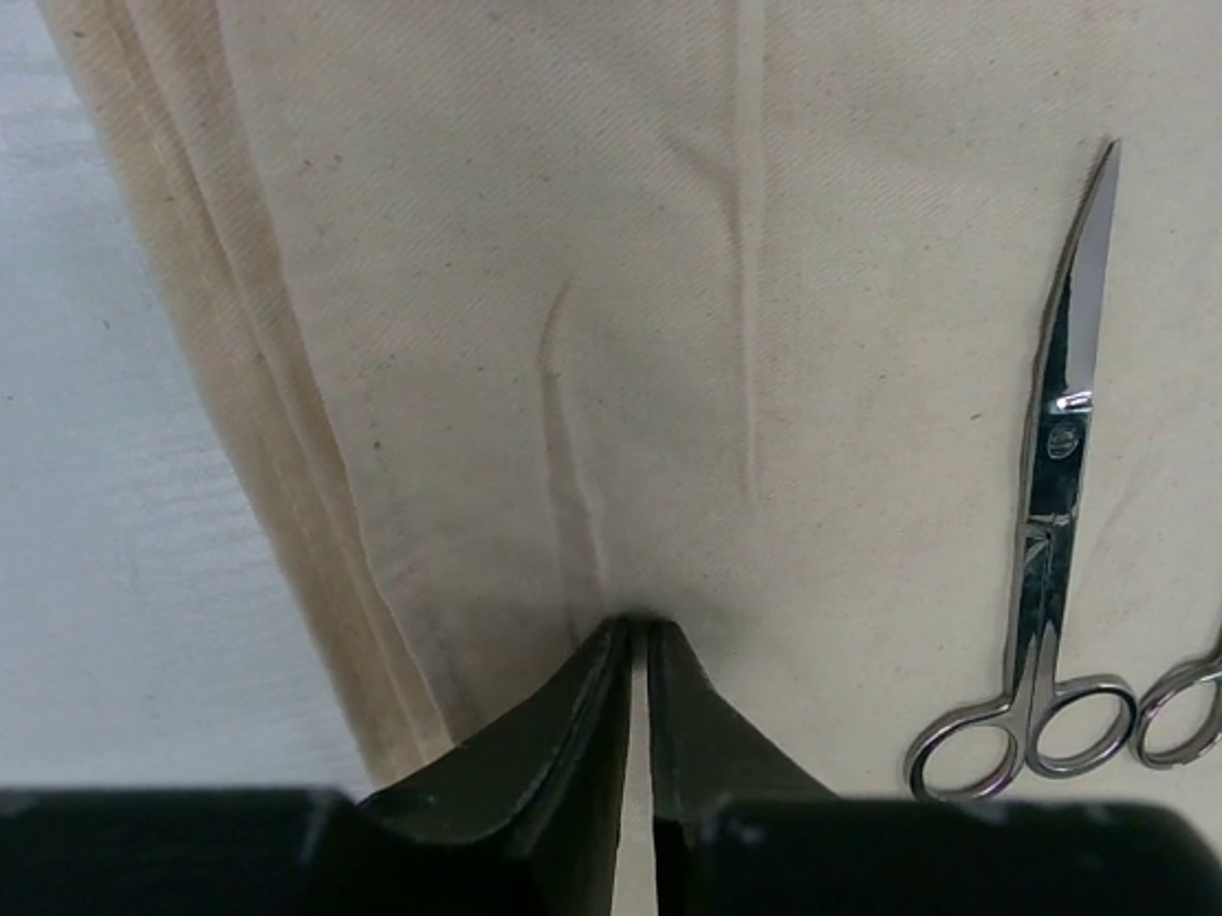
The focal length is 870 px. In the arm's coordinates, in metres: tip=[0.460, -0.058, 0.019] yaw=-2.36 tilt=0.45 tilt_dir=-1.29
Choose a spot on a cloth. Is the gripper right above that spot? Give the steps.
Cloth: at (588, 309)
Where the gripper would land: (640, 637)
Gap right in the image: about -0.007 m
Gap up in the image: about 0.058 m
Image right, in the arm's axes = (cos(yaw), sin(yaw)) = (cos(-2.36), sin(-2.36)) = (-0.710, -0.704)
Image up, in the arm's axes = (-sin(yaw), cos(yaw)) = (0.704, -0.710)
Move = gap right * image right + gap up * image up = -0.007 * (-0.710, -0.704) + 0.058 * (0.704, -0.710) = (0.046, -0.036) m
Target = tip + move = (0.460, -0.058) + (0.046, -0.036) = (0.506, -0.094) m
Length of the move = sqrt(0.046^2 + (-0.036)^2) = 0.058 m
Lined up (within 0.02 m)? 0.058 >= 0.02, so no
